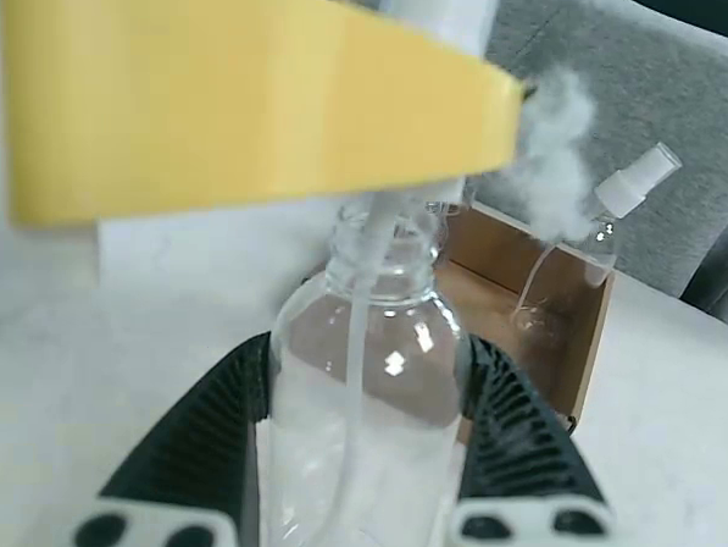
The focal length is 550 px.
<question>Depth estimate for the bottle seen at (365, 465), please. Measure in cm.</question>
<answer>12.4</answer>
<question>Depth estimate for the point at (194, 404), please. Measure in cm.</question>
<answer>10.2</answer>
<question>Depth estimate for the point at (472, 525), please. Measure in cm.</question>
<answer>7.5</answer>
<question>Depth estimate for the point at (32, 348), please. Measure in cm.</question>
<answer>28.9</answer>
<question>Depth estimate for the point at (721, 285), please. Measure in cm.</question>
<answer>42.9</answer>
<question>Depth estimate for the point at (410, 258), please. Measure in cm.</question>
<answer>10.9</answer>
